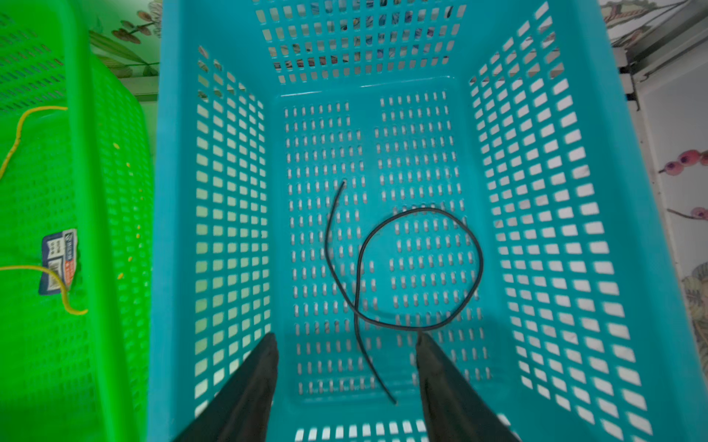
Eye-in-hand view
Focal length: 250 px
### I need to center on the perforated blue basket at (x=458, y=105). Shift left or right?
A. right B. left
A

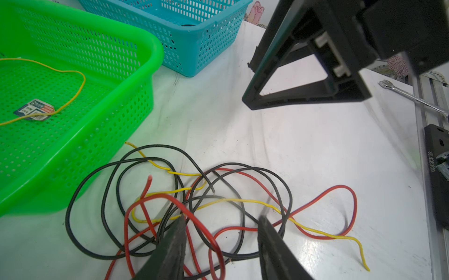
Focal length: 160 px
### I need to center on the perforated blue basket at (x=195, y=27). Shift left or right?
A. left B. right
A

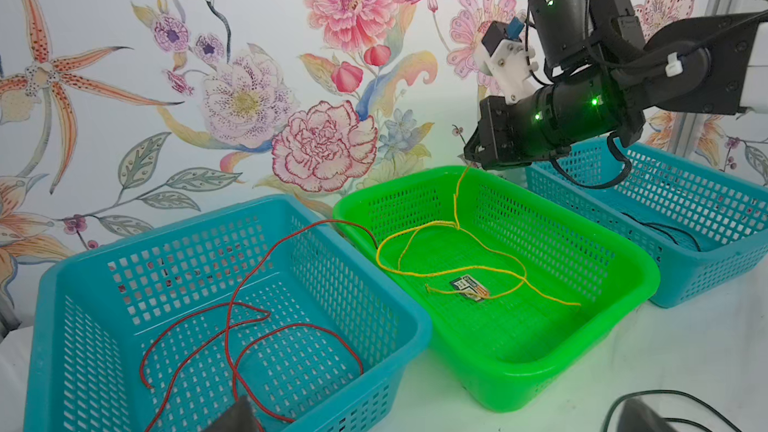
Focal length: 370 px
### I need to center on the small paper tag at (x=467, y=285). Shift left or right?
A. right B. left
A

